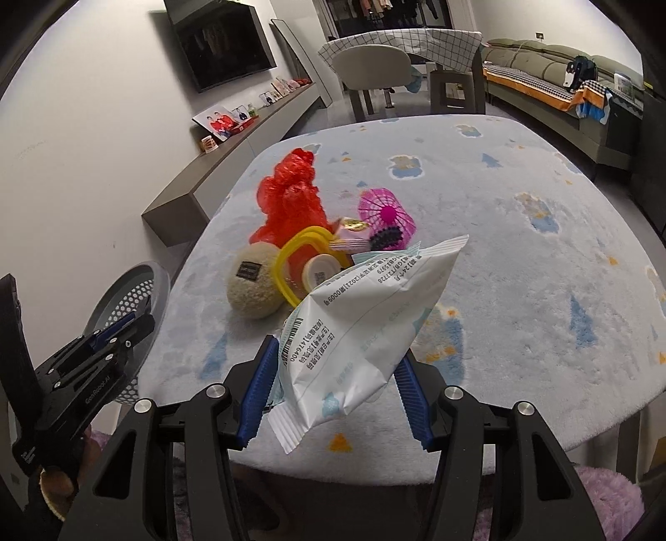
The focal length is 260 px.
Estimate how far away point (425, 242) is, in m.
0.257
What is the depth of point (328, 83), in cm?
271.5
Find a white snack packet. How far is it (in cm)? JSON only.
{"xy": [345, 338], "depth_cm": 9.7}
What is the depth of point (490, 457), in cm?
11.5
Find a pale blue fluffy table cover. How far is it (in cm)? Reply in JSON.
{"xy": [549, 312], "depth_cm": 16.7}
